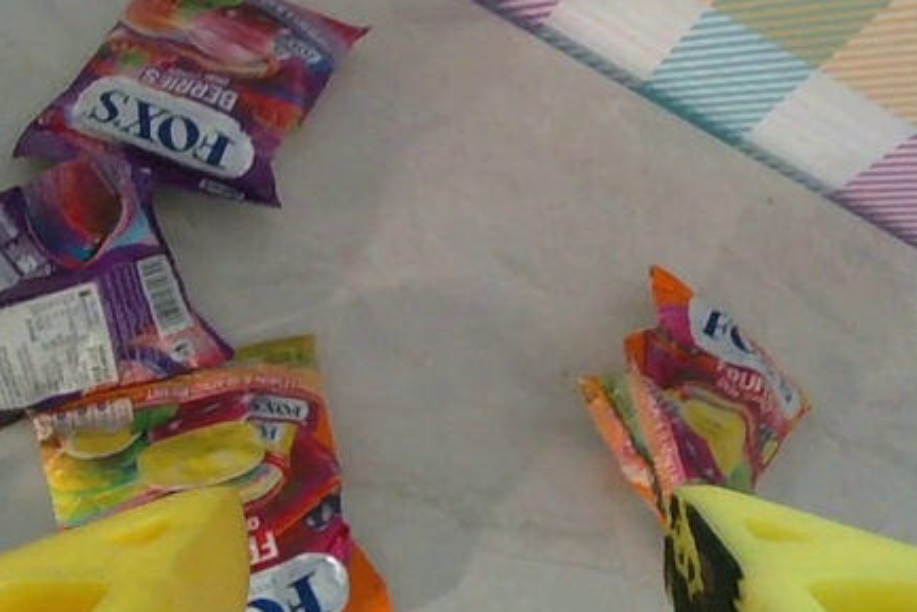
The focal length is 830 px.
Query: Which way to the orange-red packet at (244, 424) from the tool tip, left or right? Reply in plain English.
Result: For alignment with the orange-red packet at (244, 424), the direction of travel is left.
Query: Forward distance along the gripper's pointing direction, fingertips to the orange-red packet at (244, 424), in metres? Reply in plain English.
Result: Projected onto the approach axis, the distance from the fingertips to the orange-red packet at (244, 424) comes to 0.225 m.
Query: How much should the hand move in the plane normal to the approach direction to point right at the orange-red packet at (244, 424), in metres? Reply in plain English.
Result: Aligning the claw with the orange-red packet at (244, 424) in the end effector's frame takes 0.092 m left and 0.176 m down.
